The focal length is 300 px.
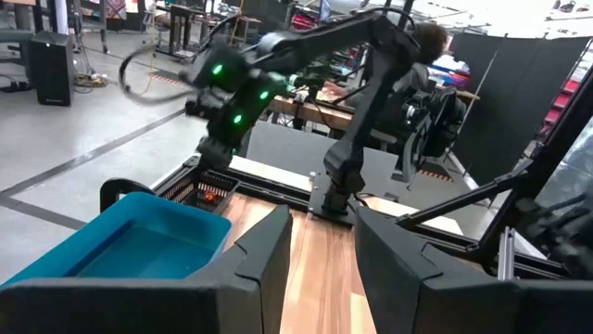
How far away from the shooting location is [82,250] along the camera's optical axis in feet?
1.384

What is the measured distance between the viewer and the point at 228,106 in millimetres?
477

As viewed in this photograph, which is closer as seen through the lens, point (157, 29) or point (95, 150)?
point (95, 150)

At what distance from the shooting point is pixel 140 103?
120.64 inches

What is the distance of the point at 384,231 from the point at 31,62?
3597mm

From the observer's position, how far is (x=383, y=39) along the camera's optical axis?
530mm

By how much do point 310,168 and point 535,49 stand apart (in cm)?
311.4

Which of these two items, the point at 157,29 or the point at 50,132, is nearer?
the point at 50,132

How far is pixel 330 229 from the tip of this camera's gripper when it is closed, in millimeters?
575

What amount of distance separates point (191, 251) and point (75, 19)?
4.731 metres

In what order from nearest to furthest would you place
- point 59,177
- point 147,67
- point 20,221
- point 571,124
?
point 571,124
point 20,221
point 59,177
point 147,67

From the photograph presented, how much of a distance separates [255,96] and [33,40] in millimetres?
3199

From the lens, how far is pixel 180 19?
16.797ft

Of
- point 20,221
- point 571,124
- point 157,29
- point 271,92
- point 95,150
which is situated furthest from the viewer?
point 157,29

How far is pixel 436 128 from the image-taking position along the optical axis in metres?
2.044

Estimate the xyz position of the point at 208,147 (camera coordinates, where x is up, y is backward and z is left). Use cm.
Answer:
(3.4, -46.0, 13.9)

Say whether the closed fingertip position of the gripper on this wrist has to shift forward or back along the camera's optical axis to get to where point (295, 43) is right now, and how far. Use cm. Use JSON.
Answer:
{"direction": "forward", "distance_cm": 35.5}

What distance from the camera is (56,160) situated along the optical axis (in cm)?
205.1

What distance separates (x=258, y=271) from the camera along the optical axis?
6.1 centimetres

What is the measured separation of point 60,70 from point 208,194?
299.2cm

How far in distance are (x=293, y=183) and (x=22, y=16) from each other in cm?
375.2

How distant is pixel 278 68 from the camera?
1.508ft

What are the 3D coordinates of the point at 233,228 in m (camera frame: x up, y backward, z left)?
(-0.117, -0.596, 0.128)

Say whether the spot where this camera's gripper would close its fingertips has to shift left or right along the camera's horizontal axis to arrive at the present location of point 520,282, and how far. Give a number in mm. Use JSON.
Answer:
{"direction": "right", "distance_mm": 18}

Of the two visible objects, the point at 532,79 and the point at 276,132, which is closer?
the point at 276,132

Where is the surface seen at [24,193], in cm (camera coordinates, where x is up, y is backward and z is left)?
(-13.8, -170.9, 157.7)

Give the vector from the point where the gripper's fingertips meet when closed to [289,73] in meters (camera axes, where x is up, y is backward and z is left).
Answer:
(0.171, -0.367, 0.024)
